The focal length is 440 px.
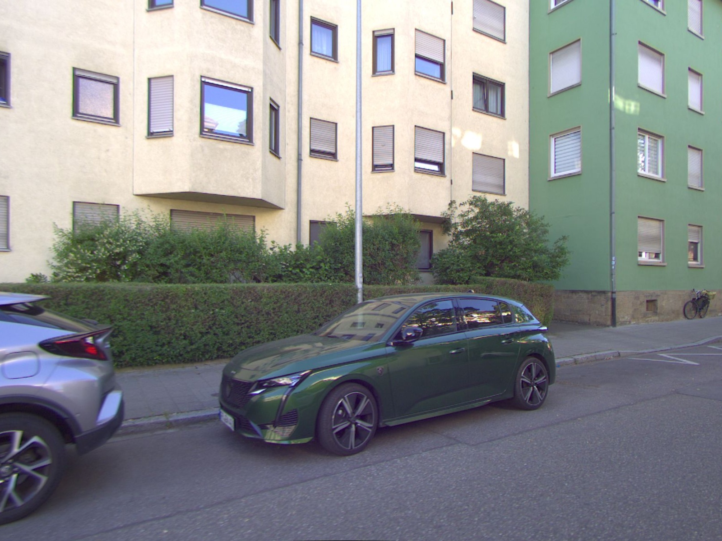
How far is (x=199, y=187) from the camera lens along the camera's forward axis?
956cm

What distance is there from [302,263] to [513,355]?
5599mm

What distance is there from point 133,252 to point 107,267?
0.53 meters

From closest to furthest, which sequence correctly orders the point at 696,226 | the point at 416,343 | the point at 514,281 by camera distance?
1. the point at 416,343
2. the point at 514,281
3. the point at 696,226

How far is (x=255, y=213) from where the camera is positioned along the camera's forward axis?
445 inches

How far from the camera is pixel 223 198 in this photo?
1038cm

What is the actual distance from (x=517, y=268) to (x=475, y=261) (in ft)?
3.66

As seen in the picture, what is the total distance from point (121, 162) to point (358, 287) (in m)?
5.83

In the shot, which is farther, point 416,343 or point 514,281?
point 514,281

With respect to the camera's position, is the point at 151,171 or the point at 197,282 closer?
the point at 197,282

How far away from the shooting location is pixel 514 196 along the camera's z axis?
16823 mm

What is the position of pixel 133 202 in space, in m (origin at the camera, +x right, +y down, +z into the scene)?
(-5.06, -1.45, 9.75)

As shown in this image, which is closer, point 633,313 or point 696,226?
point 633,313

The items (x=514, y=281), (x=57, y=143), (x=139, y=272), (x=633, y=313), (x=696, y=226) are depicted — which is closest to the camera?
(x=139, y=272)

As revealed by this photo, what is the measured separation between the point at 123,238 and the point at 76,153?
261 centimetres

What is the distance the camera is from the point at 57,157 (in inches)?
353

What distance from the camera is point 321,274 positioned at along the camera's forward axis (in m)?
10.1

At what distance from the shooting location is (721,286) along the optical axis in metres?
20.3

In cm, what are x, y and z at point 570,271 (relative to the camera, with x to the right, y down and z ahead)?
(727, 2, 1569)

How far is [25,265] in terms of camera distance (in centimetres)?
866

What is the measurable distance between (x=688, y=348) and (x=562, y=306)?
481 cm

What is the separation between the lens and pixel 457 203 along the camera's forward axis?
15259 millimetres

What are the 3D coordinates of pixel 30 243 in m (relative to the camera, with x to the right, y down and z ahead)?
(-6.63, -0.53, 8.71)
